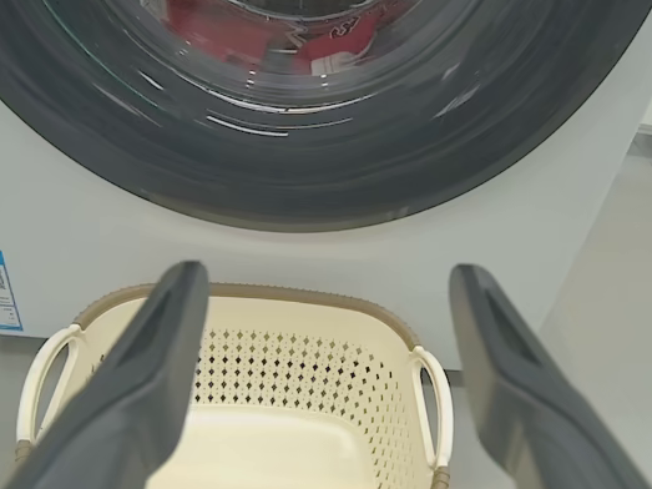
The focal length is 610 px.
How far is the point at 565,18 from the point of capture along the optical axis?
0.390m

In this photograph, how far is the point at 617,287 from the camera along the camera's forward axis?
0.850 meters

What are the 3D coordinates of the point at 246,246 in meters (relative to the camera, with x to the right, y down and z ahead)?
(-0.073, 0.002, 0.569)

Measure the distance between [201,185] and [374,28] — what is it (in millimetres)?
181

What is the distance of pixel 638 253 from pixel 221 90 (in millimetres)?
733

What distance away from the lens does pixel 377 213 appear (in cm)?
48.7

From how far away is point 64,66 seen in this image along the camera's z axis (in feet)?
1.451

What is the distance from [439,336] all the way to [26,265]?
414mm

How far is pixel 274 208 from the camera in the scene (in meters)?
0.490

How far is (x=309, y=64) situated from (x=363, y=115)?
60mm

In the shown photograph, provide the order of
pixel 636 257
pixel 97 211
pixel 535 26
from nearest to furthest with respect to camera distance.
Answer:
pixel 535 26, pixel 97 211, pixel 636 257

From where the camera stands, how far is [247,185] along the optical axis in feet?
1.589

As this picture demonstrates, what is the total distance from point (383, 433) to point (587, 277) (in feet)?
1.485

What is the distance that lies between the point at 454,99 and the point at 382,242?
17.4 cm

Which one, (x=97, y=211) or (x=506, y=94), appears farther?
(x=97, y=211)

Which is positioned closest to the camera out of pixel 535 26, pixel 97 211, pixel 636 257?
pixel 535 26

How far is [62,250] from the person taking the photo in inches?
22.51

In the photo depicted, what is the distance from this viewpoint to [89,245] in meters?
0.569

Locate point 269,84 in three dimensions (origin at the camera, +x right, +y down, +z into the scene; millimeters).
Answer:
(-43, -125, 473)

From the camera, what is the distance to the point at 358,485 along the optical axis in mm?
540

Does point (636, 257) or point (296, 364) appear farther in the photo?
point (636, 257)

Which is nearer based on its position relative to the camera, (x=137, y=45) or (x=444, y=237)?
(x=137, y=45)

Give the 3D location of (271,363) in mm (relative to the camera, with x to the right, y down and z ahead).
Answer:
(-50, 111, 576)
